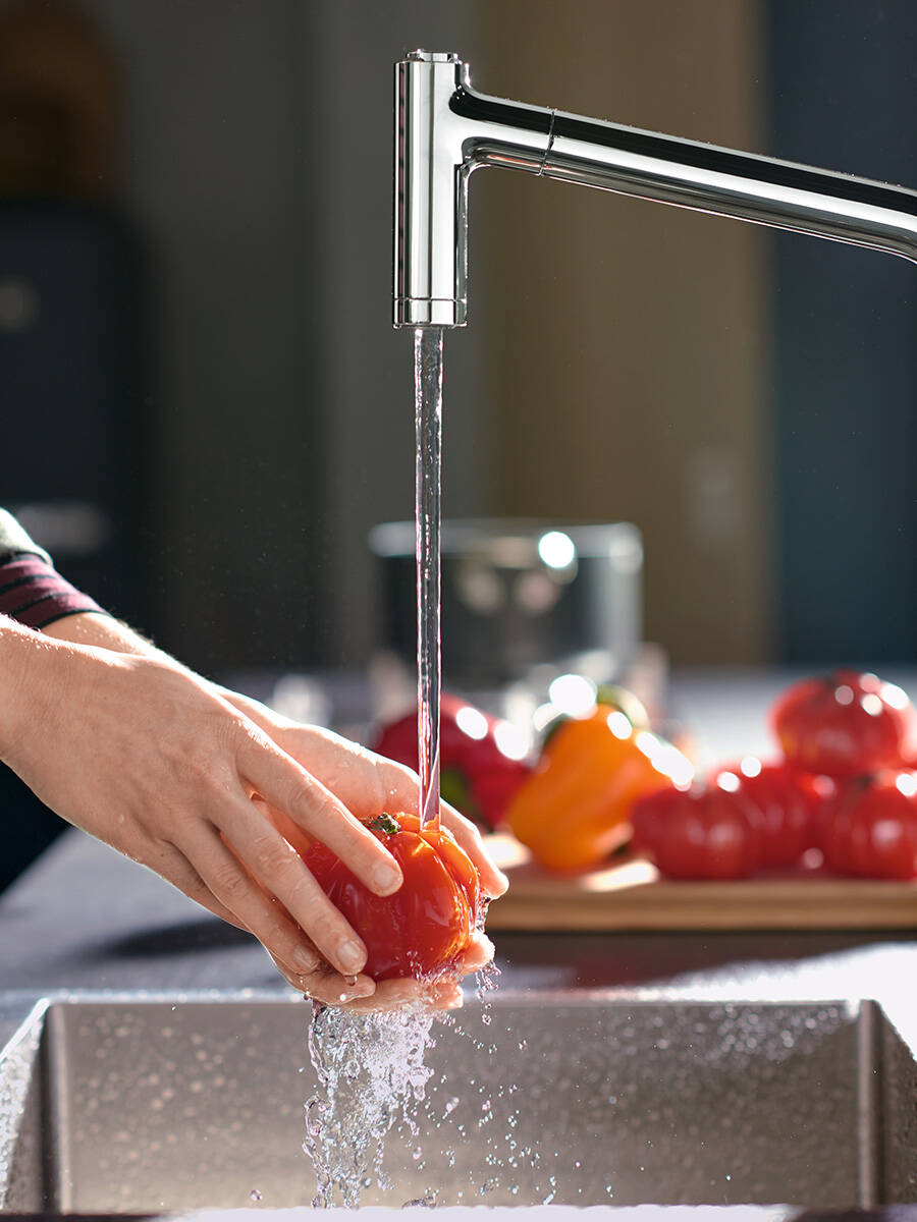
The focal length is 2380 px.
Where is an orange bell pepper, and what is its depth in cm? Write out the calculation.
Location: (592, 788)
Endpoints: (528, 847), (655, 734)
Size in the image = √((655 − 528)² + (847 − 734)²) = 170 px
Physical size ≈ 9.8 cm
Distance = focal length × physical size ÷ size in the image = 2380 × 9.8 ÷ 170 = 137.2 cm
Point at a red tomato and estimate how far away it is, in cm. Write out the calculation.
Location: (416, 903)
Endpoints: (317, 842), (457, 958)
Size in the image = √((457 − 317)² + (958 − 842)²) = 182 px
Physical size ≈ 7.6 cm
Distance = focal length × physical size ÷ size in the image = 2380 × 7.6 ÷ 182 = 99.4 cm
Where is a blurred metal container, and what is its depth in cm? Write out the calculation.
Location: (516, 597)
Endpoints: (381, 597), (641, 597)
Size in the image = 641 − 381 = 260 px
Physical size ≈ 22.8 cm
Distance = focal length × physical size ÷ size in the image = 2380 × 22.8 ÷ 260 = 208.7 cm
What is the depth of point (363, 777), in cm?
106.6
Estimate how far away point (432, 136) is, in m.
0.94
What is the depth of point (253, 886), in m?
0.97
